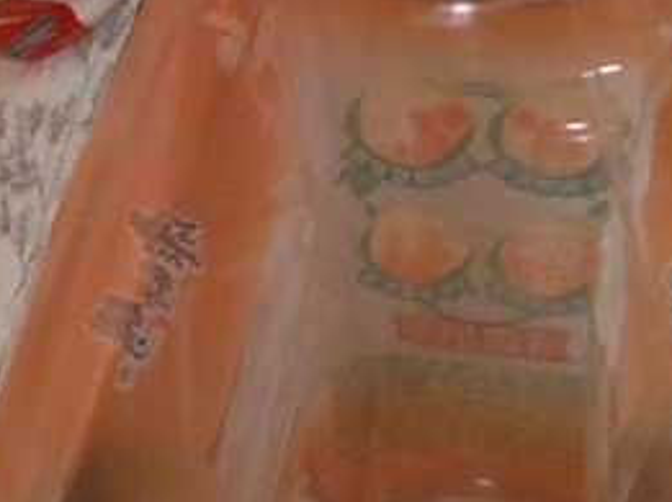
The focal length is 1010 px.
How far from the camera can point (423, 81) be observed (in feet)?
0.865

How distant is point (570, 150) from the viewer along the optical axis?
23.2 cm

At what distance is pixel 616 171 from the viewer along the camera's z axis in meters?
0.224

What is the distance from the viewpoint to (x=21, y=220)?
35.1 cm

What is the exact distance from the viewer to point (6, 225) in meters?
0.355

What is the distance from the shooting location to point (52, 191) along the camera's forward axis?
0.344 metres

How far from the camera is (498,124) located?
245 millimetres

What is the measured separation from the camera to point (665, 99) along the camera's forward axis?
0.228 m

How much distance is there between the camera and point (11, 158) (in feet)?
1.194
